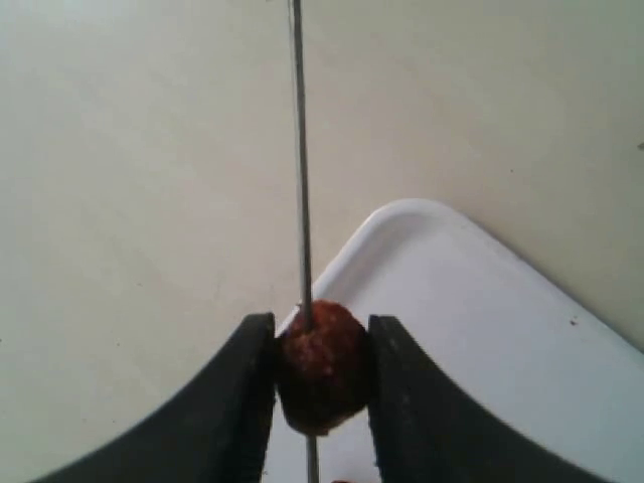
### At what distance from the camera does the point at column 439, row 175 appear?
I'd estimate 23 centimetres.

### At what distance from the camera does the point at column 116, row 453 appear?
I'd estimate 6 centimetres.

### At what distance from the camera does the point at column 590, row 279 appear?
I'd estimate 22 centimetres.

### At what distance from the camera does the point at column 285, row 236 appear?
I'd estimate 25 centimetres.

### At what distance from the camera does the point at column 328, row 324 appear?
I'd estimate 11 centimetres.

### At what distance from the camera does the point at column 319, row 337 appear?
I'd estimate 11 centimetres.

